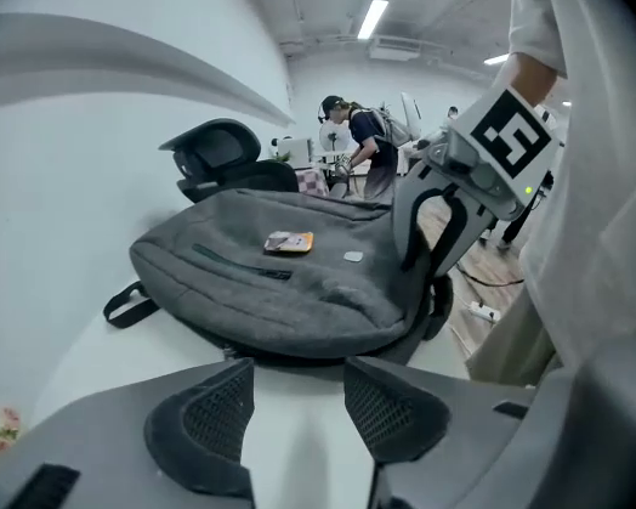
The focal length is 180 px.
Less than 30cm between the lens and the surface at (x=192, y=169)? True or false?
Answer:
false
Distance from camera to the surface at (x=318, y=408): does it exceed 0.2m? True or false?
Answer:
false
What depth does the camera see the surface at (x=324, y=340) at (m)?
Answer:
roughly 0.125m
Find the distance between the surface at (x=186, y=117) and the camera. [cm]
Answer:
roughly 71.0cm
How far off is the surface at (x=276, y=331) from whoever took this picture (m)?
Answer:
roughly 0.134m
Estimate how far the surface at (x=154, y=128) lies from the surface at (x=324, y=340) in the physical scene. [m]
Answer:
roughly 0.994m
